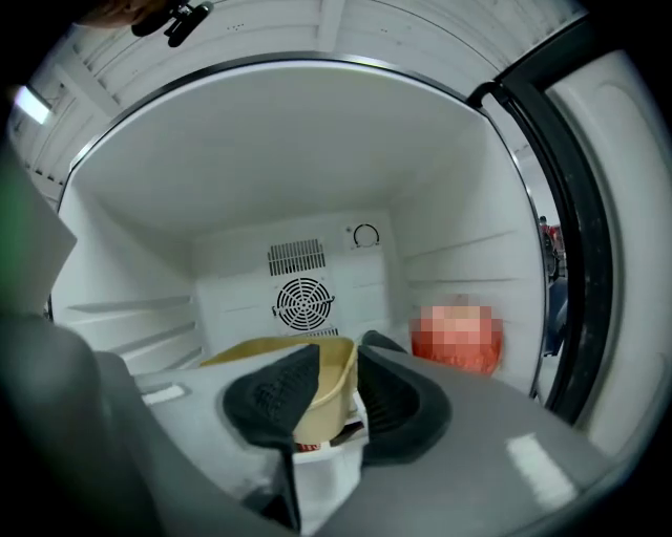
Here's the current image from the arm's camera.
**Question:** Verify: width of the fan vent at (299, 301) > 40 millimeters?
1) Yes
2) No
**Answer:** 1

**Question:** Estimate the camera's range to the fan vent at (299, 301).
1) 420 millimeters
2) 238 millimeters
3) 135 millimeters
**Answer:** 2

